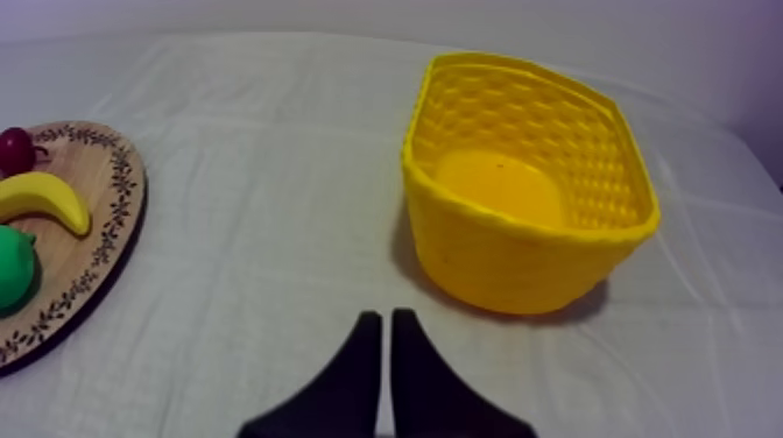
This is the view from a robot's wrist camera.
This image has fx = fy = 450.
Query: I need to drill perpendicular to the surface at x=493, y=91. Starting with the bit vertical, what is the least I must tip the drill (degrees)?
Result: 86°
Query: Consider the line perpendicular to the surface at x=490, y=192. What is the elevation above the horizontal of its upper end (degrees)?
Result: 90°
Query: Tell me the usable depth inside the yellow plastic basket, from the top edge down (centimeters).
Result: 10.0 cm
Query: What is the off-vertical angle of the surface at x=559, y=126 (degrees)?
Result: 8°
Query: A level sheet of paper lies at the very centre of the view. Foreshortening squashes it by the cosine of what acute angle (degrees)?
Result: 44°
